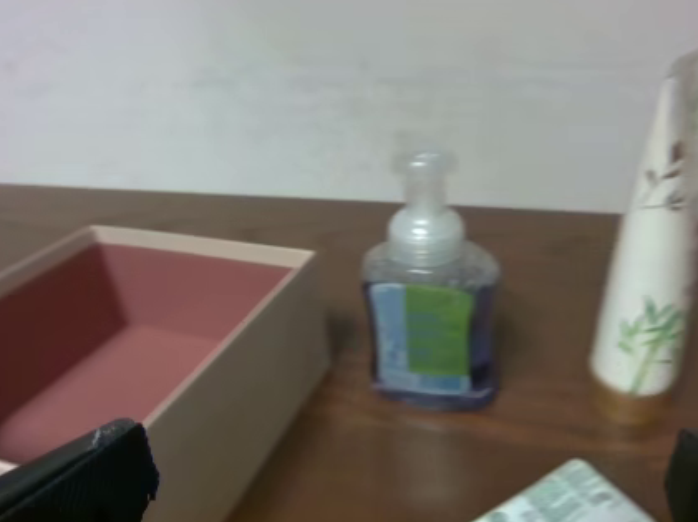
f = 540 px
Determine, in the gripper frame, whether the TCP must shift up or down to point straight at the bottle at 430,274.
It's down in the gripper's frame.
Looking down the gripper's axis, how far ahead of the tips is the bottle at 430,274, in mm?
Something like 196 mm.
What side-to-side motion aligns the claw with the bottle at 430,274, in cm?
I'd say 1.4 cm right.
